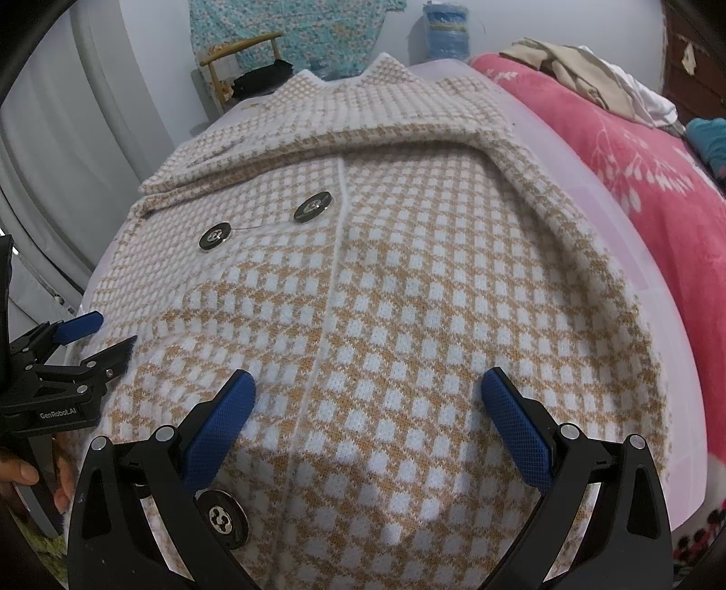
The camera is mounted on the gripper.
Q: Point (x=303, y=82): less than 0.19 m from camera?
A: nope
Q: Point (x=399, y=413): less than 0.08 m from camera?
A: nope
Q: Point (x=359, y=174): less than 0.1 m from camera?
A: nope
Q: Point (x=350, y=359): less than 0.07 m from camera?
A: nope
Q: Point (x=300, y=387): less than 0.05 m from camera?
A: nope
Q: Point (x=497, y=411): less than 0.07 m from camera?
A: nope
